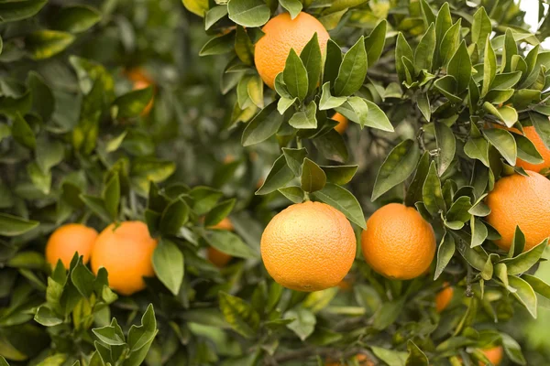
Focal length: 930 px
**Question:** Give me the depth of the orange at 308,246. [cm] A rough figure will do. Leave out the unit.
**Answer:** 75

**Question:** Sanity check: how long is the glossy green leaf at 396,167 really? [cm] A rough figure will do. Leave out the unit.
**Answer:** 6

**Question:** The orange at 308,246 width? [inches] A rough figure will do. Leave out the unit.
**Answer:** 3

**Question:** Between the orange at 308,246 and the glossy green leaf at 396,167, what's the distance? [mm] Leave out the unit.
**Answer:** 125

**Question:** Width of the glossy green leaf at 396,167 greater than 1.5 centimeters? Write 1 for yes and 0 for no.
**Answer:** 1

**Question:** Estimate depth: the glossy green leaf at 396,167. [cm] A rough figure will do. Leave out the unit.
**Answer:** 82

